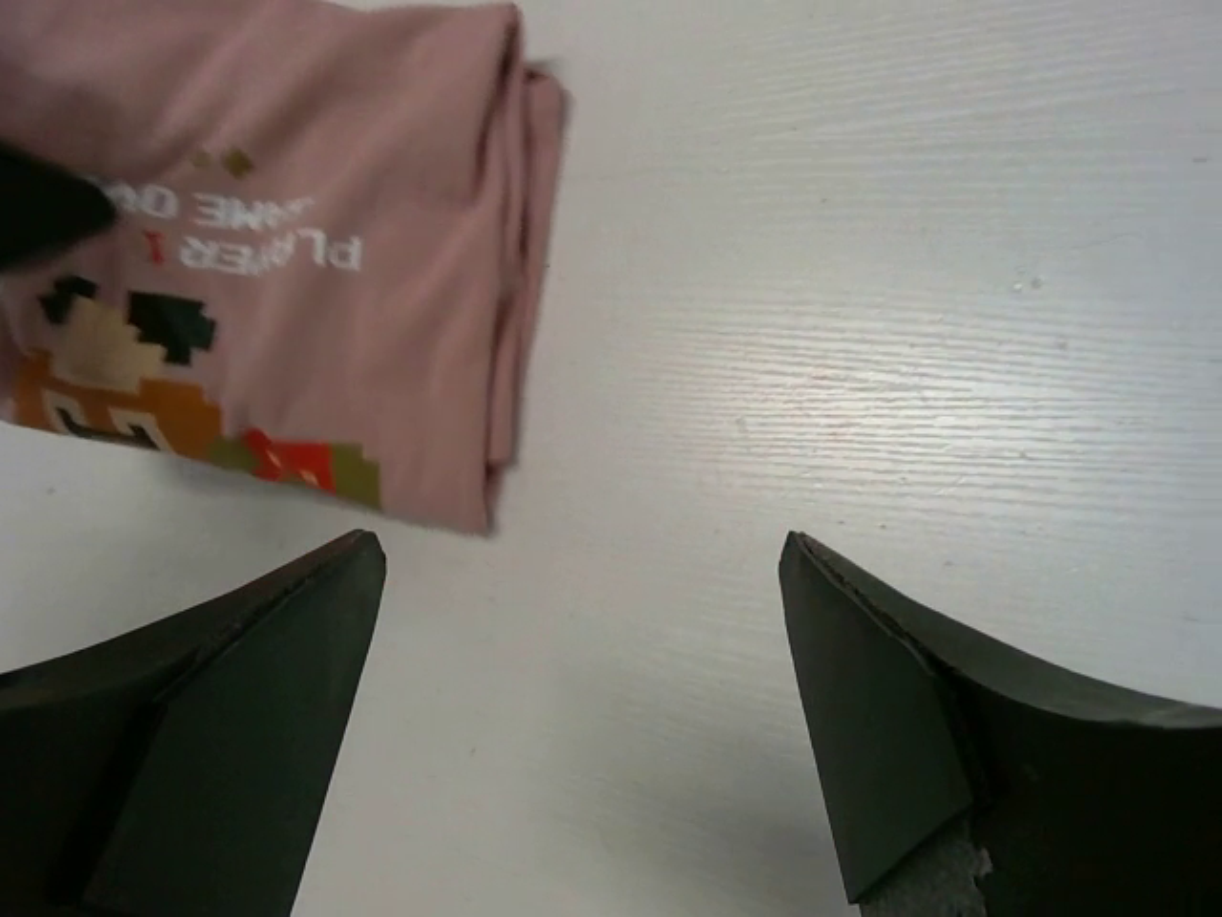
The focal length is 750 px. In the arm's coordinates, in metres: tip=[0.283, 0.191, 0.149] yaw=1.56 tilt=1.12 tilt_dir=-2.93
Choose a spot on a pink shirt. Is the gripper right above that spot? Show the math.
Pink shirt: at (327, 213)
Where the gripper would land: (752, 578)
Offset right in the image ~ -0.153 m
Offset up in the image ~ 0.145 m
Image right, in the arm's axes = (cos(yaw), sin(yaw)) = (cos(1.56), sin(1.56)) = (0.011, 1.000)
Image up, in the arm's axes = (-sin(yaw), cos(yaw)) = (-1.000, 0.011)
Move = offset right * image right + offset up * image up = -0.153 * (0.011, 1.000) + 0.145 * (-1.000, 0.011) = (-0.147, -0.151) m
New position = tip + move = (0.283, 0.191) + (-0.147, -0.151) = (0.136, 0.040) m
Length of the move = sqrt((-0.147)**2 + (-0.151)**2) = 0.211 m
Lined up (within 0.02 m)? 0.211 >= 0.02, so no
